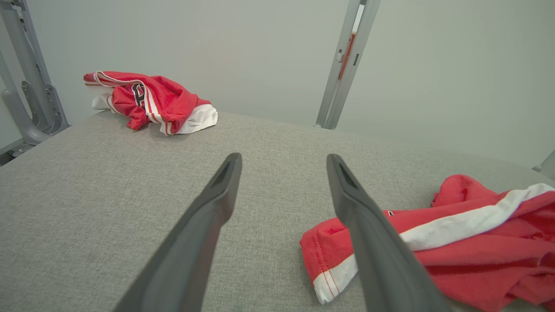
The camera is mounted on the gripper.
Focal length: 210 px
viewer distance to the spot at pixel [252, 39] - 0.643 metres
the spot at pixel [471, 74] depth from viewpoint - 0.659 metres
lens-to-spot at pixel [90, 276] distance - 0.162 metres
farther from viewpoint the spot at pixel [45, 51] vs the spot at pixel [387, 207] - The spot at pixel [45, 51]
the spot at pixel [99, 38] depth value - 0.644 metres
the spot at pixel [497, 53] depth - 0.623 metres
